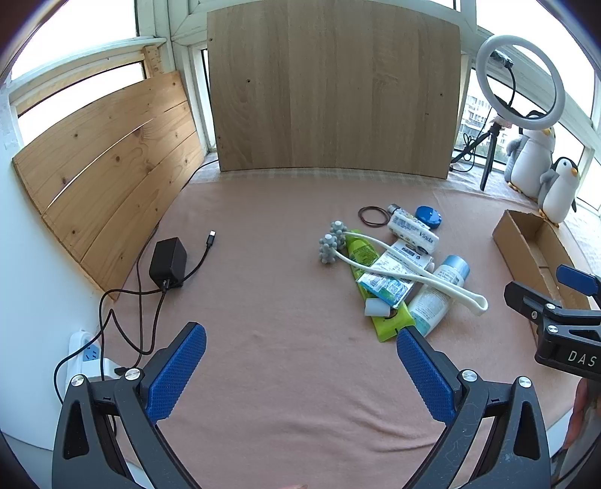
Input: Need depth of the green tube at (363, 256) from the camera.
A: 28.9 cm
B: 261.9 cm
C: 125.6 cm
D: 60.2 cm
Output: A
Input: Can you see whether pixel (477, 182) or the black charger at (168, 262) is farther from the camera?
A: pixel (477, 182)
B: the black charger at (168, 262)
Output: A
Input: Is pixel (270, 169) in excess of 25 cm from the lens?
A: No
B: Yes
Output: B
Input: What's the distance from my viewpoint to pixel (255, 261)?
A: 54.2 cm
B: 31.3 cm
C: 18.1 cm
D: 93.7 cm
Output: B
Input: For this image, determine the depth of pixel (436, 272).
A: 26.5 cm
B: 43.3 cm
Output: A
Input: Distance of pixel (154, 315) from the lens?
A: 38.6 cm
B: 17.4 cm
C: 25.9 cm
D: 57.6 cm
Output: C
